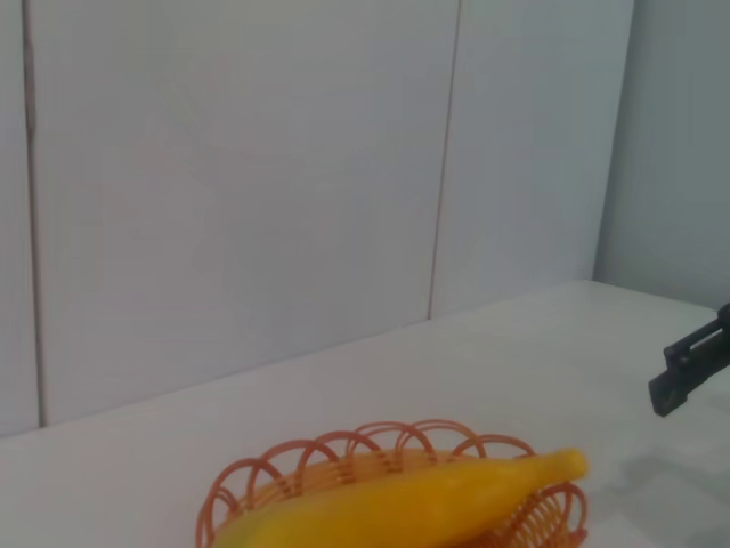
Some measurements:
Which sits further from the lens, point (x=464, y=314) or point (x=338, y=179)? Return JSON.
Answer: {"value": "point (x=464, y=314)"}
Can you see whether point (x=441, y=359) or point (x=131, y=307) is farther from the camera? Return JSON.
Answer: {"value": "point (x=441, y=359)"}
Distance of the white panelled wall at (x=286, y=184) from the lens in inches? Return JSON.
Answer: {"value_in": 20.8}
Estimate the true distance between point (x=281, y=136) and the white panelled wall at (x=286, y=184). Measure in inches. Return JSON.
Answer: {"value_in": 1.4}
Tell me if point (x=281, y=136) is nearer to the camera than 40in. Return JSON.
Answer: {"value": true}
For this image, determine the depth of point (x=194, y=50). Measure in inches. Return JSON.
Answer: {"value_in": 17.6}
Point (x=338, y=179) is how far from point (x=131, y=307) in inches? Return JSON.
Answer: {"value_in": 7.8}
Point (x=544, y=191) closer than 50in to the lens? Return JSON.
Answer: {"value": true}
